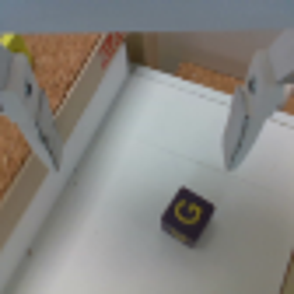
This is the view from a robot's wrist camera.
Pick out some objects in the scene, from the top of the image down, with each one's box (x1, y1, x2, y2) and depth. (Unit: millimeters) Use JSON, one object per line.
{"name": "yellow object", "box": [0, 35, 32, 63], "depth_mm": 257}
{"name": "dark purple letter cube", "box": [161, 189, 214, 245], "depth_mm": 305}

